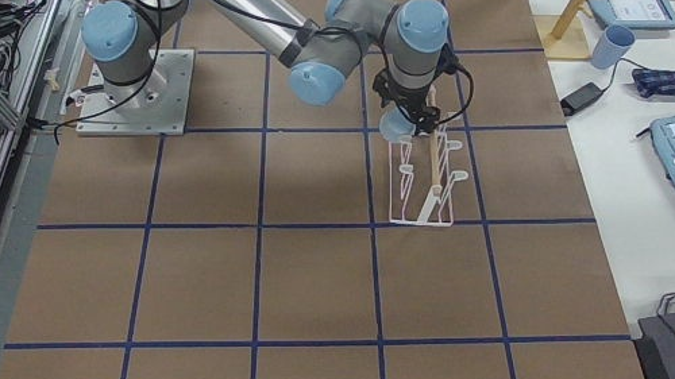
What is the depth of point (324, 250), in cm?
103.5
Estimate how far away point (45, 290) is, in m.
0.998
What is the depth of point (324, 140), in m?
1.168
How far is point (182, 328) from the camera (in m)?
0.958
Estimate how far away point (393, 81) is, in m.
0.866
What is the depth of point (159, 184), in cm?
111.3
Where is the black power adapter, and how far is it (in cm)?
(591, 91), 130.3 cm
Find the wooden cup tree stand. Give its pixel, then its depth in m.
(571, 37), 1.401 m
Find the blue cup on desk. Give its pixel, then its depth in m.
(614, 41), 1.299 m
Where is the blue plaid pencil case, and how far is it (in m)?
(652, 84), 1.301 m
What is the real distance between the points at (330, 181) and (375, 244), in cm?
17.5
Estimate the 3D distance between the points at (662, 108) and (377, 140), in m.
0.774
